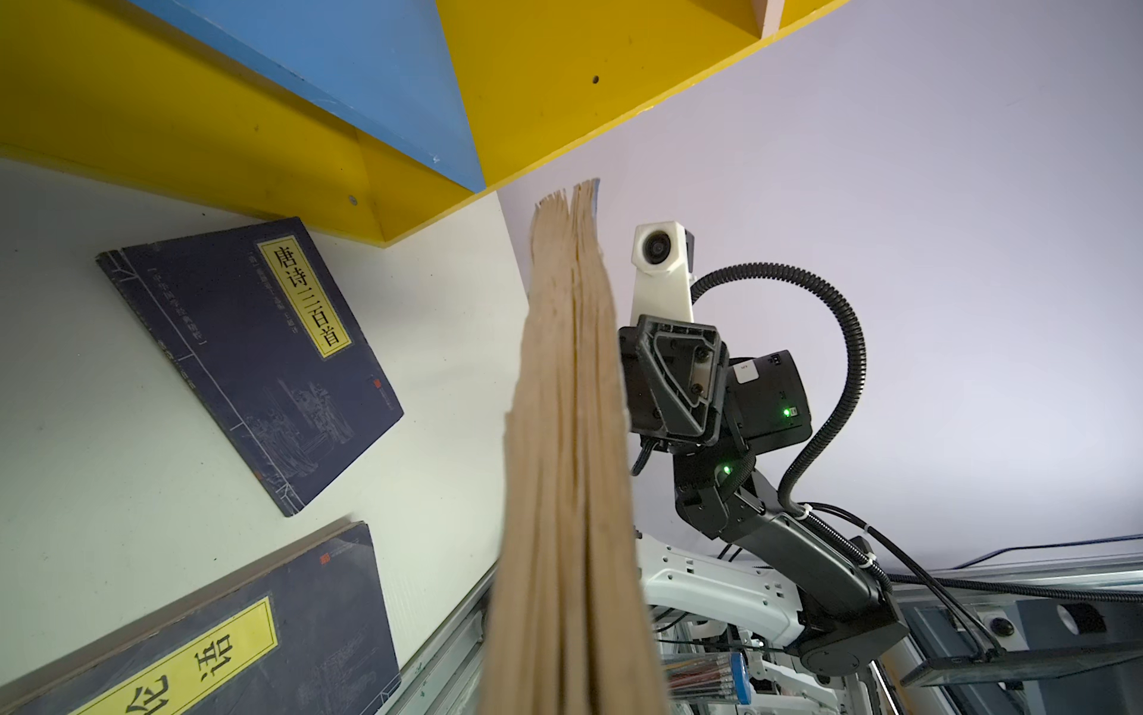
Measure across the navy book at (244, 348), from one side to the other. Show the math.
Actual span ~ 13.6 cm
Edge pixels: (192, 388), (334, 282)
Span in the image = sqrt((334 - 192)**2 + (388 - 282)**2) = 177 px
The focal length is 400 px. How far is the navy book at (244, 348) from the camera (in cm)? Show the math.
Depth = focal length * actual span / span in the image = 400 * 13.6 / 177 = 30.7 cm
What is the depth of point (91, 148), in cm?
23.5
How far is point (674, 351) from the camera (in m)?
0.25
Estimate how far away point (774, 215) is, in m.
0.66
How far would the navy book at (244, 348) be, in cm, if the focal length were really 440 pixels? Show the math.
Depth = focal length * actual span / span in the image = 440 * 13.6 / 177 = 33.8 cm
